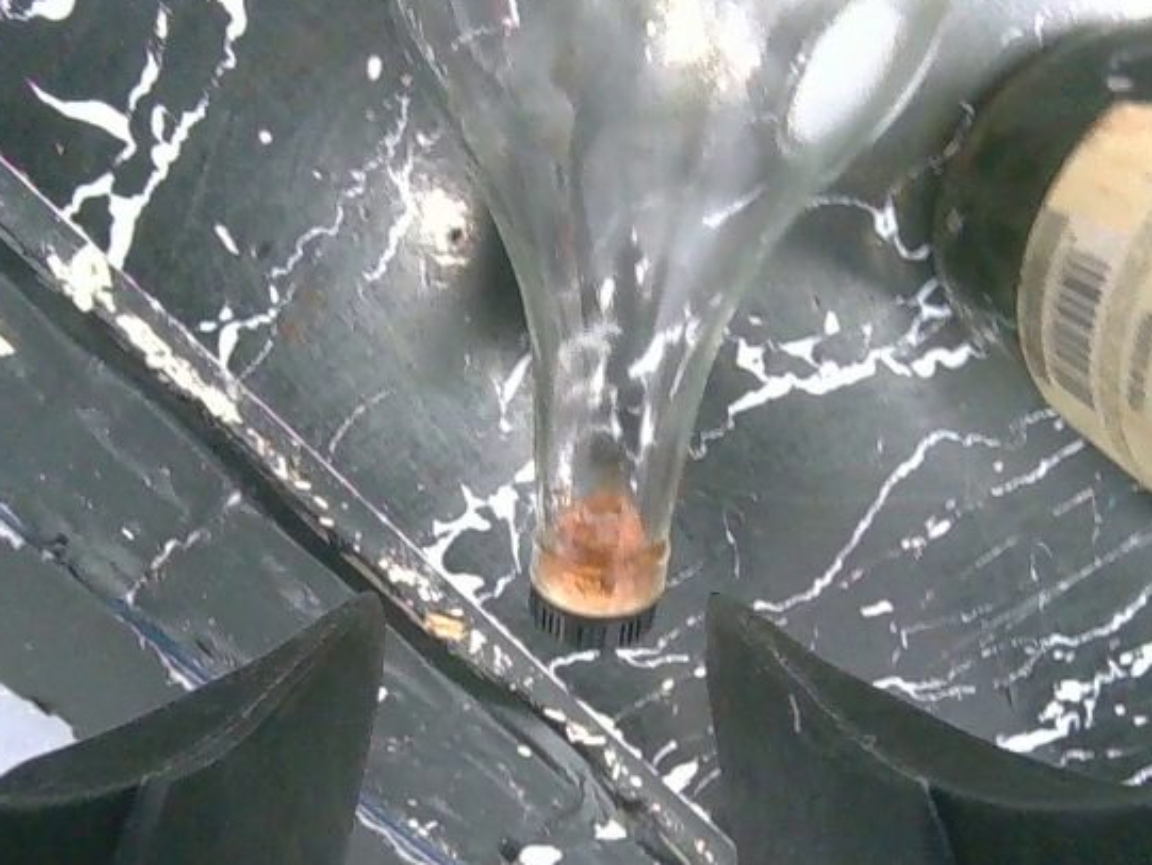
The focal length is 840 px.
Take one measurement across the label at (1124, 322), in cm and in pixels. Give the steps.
Physical size ≈ 5.7 cm
Opposite edges: (1124, 103), (1124, 467)
Apparent size = 467 - 103 = 364 px
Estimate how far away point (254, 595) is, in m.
0.255
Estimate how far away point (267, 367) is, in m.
0.217
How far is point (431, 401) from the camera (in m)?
0.219
